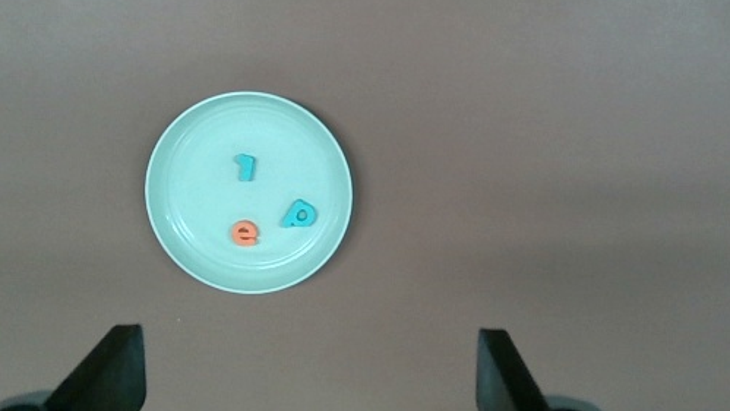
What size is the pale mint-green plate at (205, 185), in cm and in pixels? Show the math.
Physical size ≈ 19.8 cm
Opposite edges: (145, 193), (351, 193)
Size in pixels = 351 - 145 = 206 px
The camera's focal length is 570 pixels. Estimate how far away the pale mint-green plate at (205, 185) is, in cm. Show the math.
Depth = focal length * physical size / size in pixels = 570 * 19.8 / 206 = 54.8 cm
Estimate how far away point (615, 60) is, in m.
0.547
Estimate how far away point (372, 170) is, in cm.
56.4
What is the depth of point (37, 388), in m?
0.600
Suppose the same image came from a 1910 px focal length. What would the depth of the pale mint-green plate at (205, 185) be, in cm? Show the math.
Depth = focal length * physical size / size in pixels = 1910 * 19.8 / 206 = 183.6 cm
